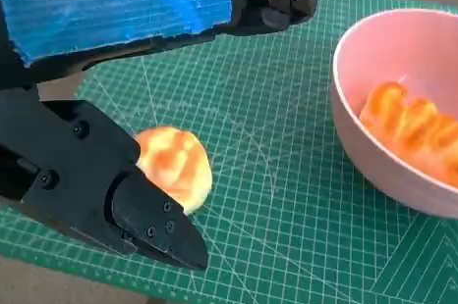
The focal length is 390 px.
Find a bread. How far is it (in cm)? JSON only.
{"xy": [174, 159], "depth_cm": 29.3}
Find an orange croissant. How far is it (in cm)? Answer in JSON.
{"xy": [432, 141], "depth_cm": 29.3}
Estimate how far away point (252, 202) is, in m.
0.322
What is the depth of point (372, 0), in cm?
51.3
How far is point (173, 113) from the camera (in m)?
0.376
